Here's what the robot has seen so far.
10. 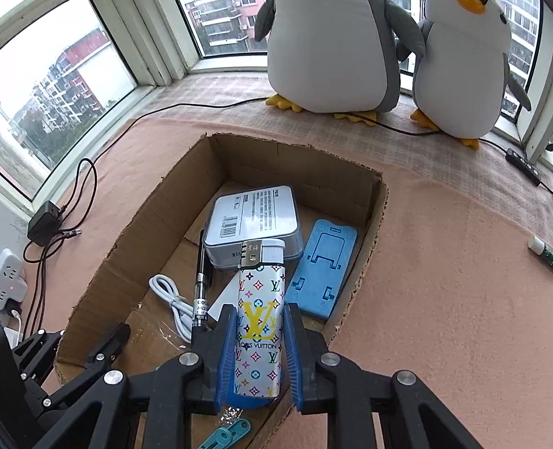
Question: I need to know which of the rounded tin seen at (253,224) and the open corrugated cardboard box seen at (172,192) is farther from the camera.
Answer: the open corrugated cardboard box

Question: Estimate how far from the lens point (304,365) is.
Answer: ~7.5 cm

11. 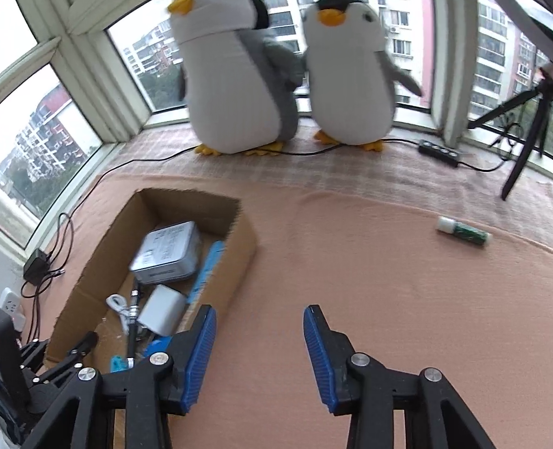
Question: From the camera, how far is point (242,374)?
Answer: ~19.3 cm

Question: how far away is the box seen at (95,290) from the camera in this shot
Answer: ~24.0 cm

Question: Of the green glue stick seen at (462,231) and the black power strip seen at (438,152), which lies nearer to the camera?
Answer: the green glue stick

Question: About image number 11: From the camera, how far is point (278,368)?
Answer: ~19.2 cm

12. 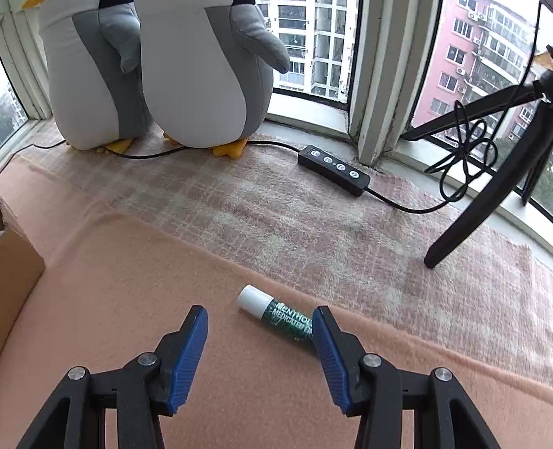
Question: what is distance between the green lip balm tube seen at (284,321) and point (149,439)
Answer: ~10.5 cm

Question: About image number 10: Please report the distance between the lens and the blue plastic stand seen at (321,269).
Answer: ~18.7 cm

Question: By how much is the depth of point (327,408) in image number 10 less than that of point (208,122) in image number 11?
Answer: 28.3 cm

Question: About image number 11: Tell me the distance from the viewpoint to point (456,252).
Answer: ~21.9 cm

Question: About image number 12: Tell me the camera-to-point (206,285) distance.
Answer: ~16.3 cm

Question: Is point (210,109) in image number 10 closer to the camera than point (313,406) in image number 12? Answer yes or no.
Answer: no

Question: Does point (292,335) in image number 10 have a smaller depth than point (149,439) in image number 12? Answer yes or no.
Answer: no

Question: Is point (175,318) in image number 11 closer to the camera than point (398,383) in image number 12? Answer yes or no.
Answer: no

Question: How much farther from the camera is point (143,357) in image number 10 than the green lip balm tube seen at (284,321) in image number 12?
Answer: 3.9 cm

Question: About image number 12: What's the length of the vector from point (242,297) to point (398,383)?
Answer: ~10.5 cm

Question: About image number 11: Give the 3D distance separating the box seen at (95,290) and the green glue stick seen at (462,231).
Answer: ~43.0 cm

